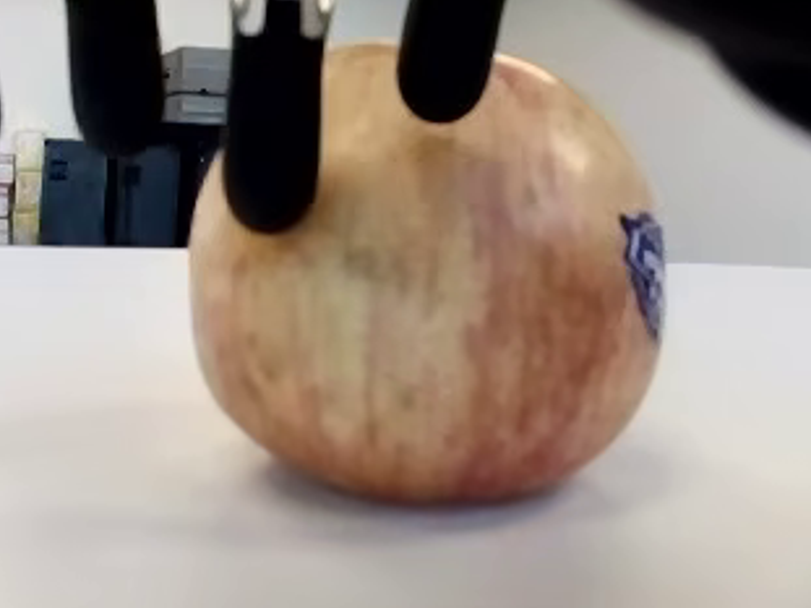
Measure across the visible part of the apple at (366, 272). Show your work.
Actual size ≈ 7.1 cm
Endpoints: (189, 272), (661, 272)
Apparent size = 661 - 189 = 472 px
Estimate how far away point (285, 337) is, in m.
0.148
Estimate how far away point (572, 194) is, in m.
0.150
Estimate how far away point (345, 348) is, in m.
0.146
